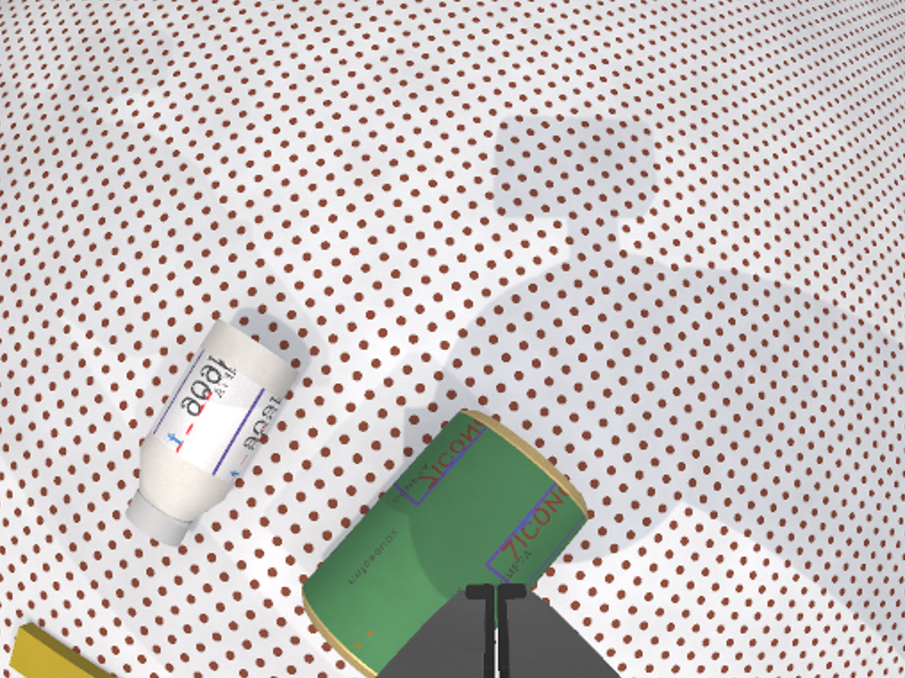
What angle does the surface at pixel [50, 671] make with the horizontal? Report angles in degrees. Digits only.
0
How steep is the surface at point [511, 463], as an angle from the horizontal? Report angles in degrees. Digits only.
14
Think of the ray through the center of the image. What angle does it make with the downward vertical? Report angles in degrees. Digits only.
14
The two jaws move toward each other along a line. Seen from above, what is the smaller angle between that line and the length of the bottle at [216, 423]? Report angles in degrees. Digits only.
60
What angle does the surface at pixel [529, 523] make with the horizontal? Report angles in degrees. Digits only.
18
